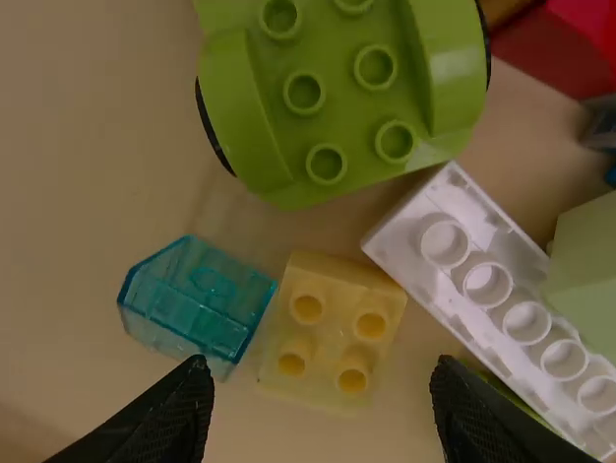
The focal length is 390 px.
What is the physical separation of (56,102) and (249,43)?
0.068 m

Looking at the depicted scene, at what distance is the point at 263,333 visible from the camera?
0.123 meters

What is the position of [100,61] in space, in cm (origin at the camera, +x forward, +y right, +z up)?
(11.0, -5.8, 4.8)

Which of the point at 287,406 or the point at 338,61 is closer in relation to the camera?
the point at 338,61

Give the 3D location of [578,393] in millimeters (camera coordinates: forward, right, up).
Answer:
(103, 75, -45)

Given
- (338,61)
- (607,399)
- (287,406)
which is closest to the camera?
(338,61)

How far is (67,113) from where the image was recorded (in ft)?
0.374

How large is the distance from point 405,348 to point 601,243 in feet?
0.201

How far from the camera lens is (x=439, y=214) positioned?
96 millimetres

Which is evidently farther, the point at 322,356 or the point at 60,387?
the point at 60,387

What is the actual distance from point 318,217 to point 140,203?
0.054 m

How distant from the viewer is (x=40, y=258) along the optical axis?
0.412ft

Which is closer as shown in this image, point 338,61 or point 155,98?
point 338,61

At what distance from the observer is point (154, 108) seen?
0.111 m

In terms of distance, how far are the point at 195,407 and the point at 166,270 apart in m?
0.041

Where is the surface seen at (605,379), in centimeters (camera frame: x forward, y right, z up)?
(10.3, 8.3, -4.1)

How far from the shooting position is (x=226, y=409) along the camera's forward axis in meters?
0.133

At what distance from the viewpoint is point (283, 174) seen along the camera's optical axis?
0.285 ft

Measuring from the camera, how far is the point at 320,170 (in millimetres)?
89

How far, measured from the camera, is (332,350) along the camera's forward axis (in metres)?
0.103

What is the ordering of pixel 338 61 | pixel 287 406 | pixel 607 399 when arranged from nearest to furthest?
pixel 338 61 < pixel 607 399 < pixel 287 406

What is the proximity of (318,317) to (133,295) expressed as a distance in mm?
51

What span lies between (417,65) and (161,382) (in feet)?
0.269
